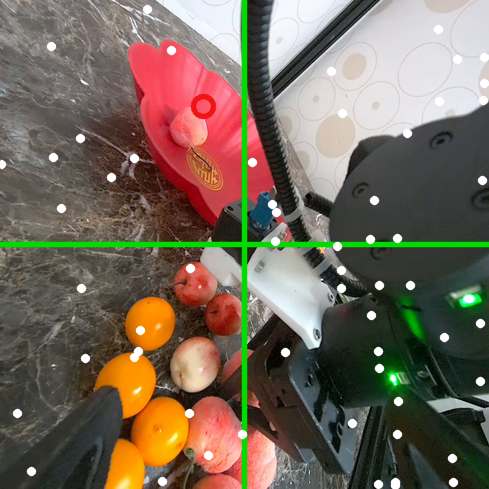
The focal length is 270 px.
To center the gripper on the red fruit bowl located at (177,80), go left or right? left
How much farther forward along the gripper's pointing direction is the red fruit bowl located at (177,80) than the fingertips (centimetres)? 32.2 centimeters
